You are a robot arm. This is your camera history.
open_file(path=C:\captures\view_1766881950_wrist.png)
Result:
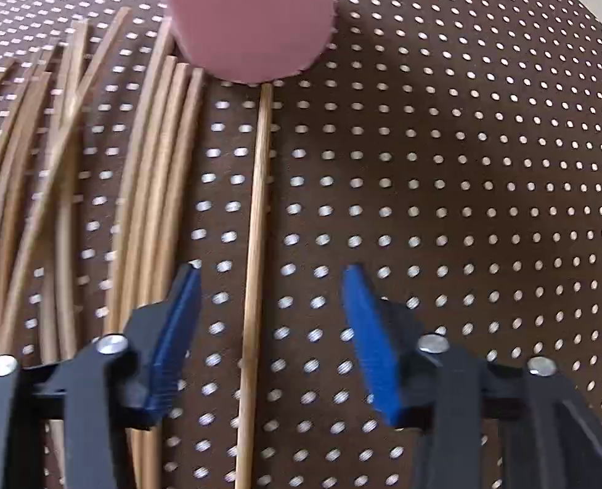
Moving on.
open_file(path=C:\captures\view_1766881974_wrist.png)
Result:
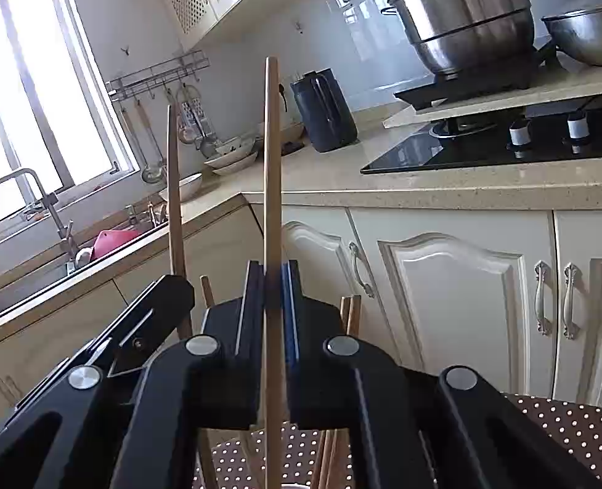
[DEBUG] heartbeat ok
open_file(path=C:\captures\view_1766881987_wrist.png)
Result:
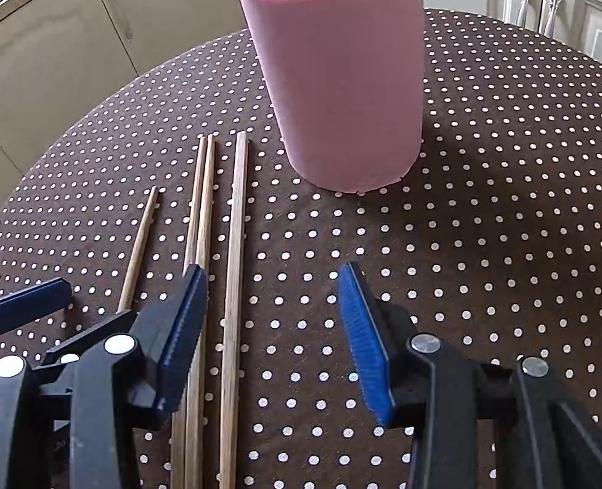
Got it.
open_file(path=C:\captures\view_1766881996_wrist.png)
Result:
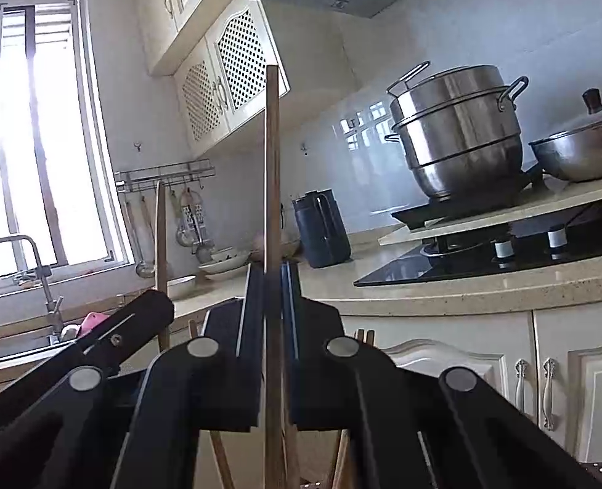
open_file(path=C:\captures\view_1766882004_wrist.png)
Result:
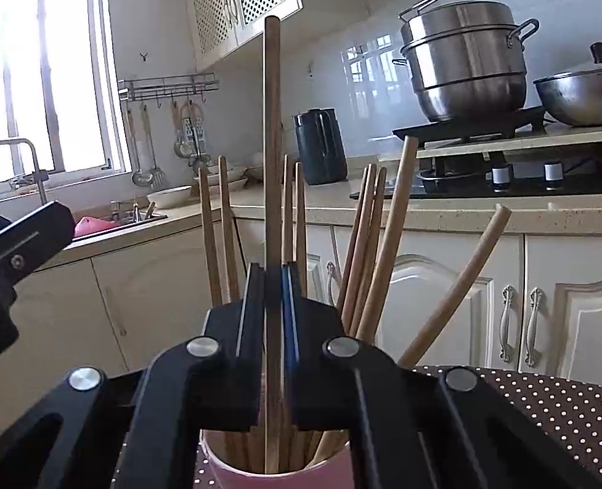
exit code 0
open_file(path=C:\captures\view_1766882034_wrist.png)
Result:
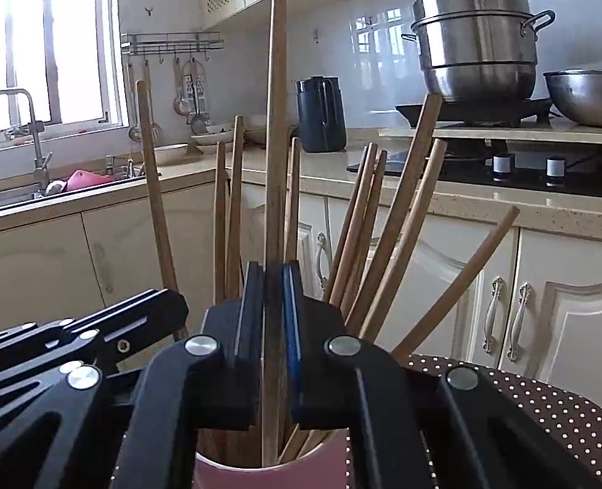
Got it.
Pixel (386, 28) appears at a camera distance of 1131 millimeters.
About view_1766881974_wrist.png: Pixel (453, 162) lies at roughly 575 millimeters from the camera.
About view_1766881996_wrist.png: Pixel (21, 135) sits 1248 millimeters from the camera.
